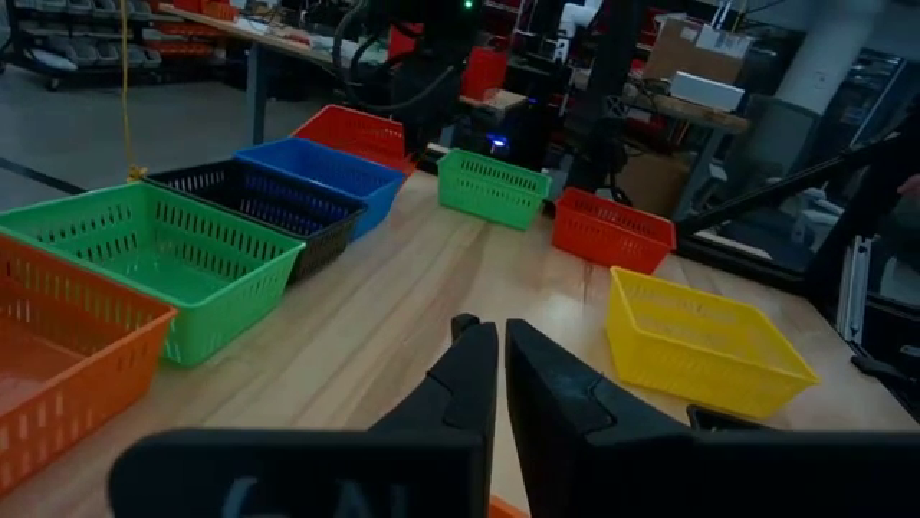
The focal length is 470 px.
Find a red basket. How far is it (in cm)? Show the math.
Position in the image: (608, 232)
Opposite edges: (556, 216), (668, 254)
Apparent span = √((668 − 556)² + (254 − 216)²) = 118 px
Physical span ≈ 14.7 cm
Distance = focal length × physical span ÷ apparent span = 470 × 14.7 ÷ 118 = 58.6 cm
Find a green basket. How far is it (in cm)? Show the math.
Position in the image: (486, 187)
Opposite edges: (438, 173), (541, 205)
Apparent span = √((541 − 438)² + (205 − 173)²) = 108 px
Physical span ≈ 14.9 cm
Distance = focal length × physical span ÷ apparent span = 470 × 14.9 ÷ 108 = 64.8 cm
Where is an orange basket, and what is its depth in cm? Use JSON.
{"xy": [84, 328], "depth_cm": 27.3}
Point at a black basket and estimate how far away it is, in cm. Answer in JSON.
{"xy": [302, 209], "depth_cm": 46.2}
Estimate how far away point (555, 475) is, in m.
0.07
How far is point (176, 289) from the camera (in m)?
0.36
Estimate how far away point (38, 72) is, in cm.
343.3
